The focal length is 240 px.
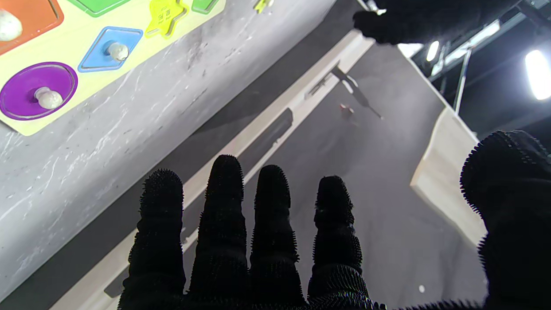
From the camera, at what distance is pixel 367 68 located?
3.153 ft

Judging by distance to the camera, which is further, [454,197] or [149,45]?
[454,197]

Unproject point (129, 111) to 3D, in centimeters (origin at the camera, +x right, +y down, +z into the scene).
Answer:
(-17.1, -5.0, 27.9)

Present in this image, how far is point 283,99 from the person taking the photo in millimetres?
731

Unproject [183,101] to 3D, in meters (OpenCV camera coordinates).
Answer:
(-0.149, -0.086, 0.388)

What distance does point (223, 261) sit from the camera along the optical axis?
0.272 feet

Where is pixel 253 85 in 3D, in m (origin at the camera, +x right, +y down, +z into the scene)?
(-0.064, -0.197, 0.694)

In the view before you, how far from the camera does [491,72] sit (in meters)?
3.17

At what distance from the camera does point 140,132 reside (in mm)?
341

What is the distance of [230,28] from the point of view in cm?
33.9

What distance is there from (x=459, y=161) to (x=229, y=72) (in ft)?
3.51

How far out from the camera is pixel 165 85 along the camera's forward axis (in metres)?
0.30

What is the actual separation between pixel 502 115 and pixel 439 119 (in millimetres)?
2799

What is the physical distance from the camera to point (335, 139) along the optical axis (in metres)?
0.78

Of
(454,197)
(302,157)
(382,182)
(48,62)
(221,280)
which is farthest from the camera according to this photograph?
(454,197)

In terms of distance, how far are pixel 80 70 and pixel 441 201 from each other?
3.567 feet

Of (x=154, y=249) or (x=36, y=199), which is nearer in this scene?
(x=154, y=249)

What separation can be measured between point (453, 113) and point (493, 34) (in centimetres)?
326.3

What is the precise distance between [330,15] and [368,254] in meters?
0.87

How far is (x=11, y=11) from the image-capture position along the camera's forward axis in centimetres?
11.3

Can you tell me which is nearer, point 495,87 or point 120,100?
point 120,100

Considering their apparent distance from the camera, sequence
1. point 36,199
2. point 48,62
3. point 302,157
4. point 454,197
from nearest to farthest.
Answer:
point 48,62
point 36,199
point 302,157
point 454,197

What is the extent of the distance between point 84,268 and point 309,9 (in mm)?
737
